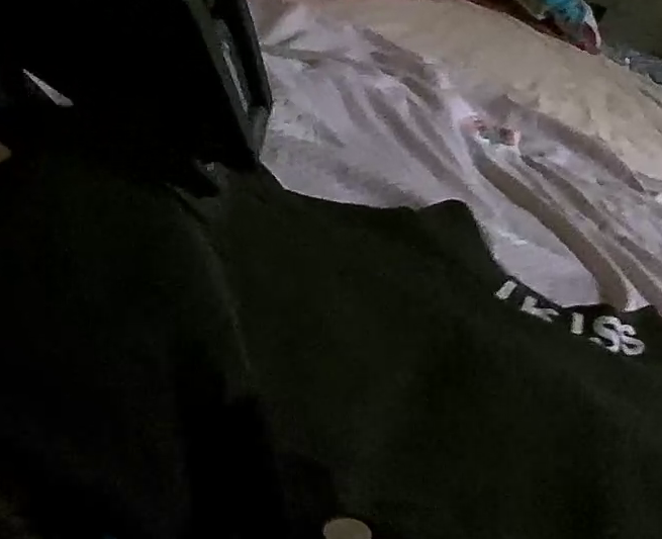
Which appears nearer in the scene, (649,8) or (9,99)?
(9,99)

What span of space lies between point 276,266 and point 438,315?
66 mm

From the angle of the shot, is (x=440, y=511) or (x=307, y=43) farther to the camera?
(x=307, y=43)

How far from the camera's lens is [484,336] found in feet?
0.789

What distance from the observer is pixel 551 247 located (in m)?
0.373

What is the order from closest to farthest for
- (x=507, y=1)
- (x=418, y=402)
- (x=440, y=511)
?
(x=440, y=511) < (x=418, y=402) < (x=507, y=1)

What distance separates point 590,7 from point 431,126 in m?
1.575

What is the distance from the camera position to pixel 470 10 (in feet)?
4.298

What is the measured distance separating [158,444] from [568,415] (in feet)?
0.565

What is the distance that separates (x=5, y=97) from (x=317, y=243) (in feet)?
0.491

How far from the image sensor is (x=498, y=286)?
0.285 meters

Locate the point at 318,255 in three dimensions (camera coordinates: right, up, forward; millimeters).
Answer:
(-5, 5, 239)

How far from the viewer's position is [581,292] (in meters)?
0.336

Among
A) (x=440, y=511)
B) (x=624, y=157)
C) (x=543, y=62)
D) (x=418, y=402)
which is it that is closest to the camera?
(x=440, y=511)

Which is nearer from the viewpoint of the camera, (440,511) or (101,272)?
(101,272)

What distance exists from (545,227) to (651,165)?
0.467m

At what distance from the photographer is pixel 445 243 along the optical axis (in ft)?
0.935

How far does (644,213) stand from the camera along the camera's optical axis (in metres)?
0.499

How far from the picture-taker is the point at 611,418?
0.737 ft

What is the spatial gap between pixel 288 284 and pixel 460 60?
705 millimetres

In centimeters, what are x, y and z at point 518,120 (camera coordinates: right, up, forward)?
(19.0, 14.2, 58.4)

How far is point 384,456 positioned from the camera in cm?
16.7

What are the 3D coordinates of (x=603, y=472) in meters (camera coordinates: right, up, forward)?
(0.100, -0.070, 0.198)
